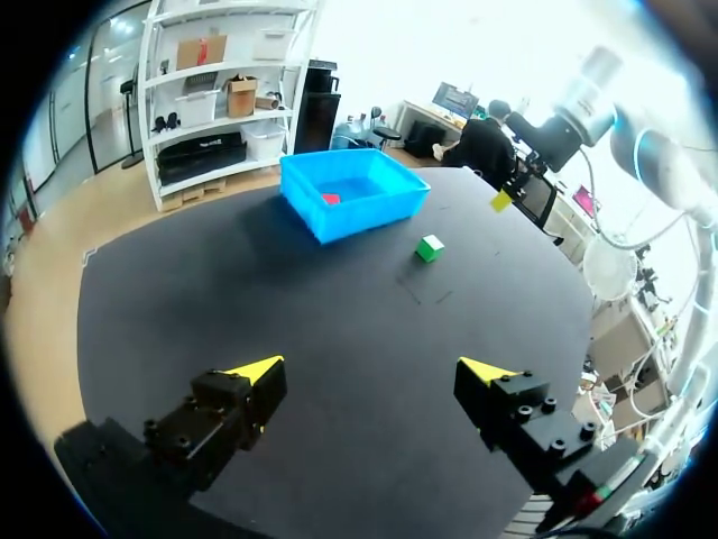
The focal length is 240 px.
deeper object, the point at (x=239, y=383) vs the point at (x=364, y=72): The point at (x=364, y=72).
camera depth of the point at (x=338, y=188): 44.6 centimetres.
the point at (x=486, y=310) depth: 34.4 centimetres.
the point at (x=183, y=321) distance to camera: 20.9 centimetres.
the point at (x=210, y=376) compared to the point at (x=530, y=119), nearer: The point at (x=210, y=376).
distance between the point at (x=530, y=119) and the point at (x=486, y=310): 314.3 centimetres.
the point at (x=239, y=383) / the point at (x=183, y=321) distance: 22.2 centimetres.
